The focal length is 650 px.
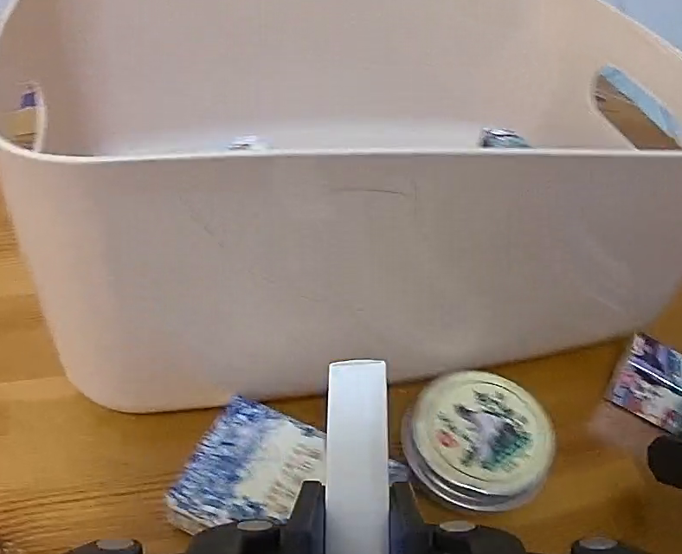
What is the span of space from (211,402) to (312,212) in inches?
3.69

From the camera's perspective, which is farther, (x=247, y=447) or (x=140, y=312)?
(x=247, y=447)

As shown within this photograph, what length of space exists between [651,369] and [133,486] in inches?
8.31

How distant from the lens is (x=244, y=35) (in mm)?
325

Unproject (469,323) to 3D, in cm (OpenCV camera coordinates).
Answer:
(4.5, 1.6, 22.5)

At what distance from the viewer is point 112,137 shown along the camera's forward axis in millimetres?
334

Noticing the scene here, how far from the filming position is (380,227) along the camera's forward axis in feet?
0.570

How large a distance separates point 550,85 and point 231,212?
0.917 ft

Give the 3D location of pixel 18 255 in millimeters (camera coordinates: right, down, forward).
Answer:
(-154, -13, 283)

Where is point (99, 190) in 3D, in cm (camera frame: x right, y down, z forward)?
(-5.6, -2.1, 14.4)

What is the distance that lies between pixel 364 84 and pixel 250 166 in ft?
0.776

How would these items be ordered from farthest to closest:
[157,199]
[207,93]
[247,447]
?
[207,93], [247,447], [157,199]

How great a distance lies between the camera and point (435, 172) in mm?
163

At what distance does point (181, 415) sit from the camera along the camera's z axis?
0.232m

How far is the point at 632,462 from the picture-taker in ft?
0.793

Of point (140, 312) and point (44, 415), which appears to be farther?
point (44, 415)

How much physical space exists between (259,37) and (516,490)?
25.6 cm

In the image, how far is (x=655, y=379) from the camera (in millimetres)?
249

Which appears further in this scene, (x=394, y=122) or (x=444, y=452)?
(x=394, y=122)

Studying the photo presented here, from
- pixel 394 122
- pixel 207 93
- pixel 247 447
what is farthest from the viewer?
pixel 394 122

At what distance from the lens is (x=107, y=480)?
0.207 meters

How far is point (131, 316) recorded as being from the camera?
179mm

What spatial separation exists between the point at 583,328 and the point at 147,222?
7.29 inches
